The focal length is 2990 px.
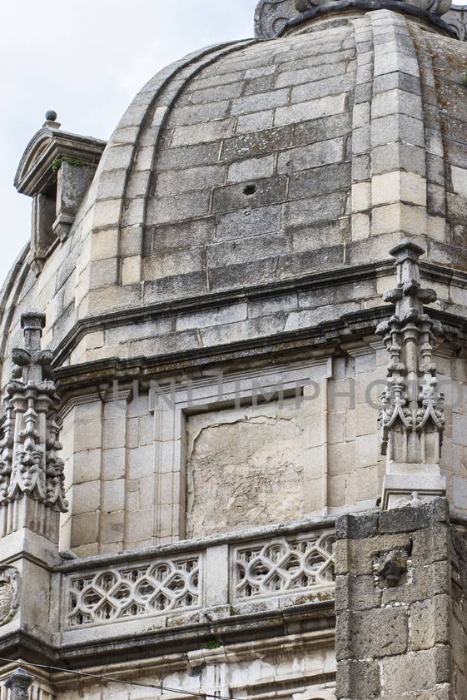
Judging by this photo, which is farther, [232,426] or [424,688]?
[232,426]

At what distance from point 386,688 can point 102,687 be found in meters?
6.83

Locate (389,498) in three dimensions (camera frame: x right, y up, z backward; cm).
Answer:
(157, -148, -2991)

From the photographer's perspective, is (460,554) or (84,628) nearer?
(460,554)

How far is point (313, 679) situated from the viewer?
29776mm

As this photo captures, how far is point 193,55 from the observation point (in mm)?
38138

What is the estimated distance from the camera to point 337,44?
3697cm

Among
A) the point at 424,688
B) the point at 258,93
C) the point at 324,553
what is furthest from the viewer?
the point at 258,93

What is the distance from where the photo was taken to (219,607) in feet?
99.7

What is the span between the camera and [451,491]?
3181 cm

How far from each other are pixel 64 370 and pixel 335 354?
311 cm

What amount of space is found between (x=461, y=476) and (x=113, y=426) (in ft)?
13.1

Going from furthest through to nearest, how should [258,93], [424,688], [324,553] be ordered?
[258,93]
[324,553]
[424,688]

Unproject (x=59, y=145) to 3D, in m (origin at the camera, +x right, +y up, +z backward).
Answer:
(-2.16, 2.54, -37.19)

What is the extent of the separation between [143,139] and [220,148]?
1091 millimetres

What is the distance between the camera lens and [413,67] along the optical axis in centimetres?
3585

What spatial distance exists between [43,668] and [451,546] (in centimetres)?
678

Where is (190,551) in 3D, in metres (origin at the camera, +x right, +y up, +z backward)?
(-0.45, -2.09, -31.10)

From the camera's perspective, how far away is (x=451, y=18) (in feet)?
132

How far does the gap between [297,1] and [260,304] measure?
7.96 meters

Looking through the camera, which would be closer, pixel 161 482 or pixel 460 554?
pixel 460 554

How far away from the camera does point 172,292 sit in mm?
34161

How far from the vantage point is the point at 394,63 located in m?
35.8
